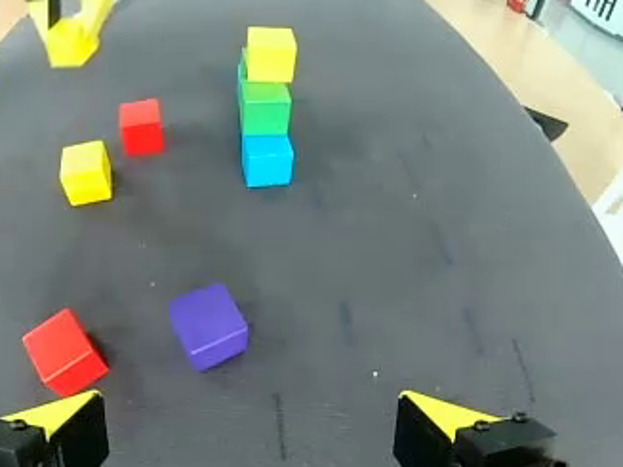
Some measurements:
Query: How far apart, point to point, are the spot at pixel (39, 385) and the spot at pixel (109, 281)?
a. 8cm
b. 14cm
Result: a.
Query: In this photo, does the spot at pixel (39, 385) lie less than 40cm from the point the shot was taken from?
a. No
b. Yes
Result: b.
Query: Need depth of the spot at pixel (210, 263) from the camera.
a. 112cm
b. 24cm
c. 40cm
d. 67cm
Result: b.
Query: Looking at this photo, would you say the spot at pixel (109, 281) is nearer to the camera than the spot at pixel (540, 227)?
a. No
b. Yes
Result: b.
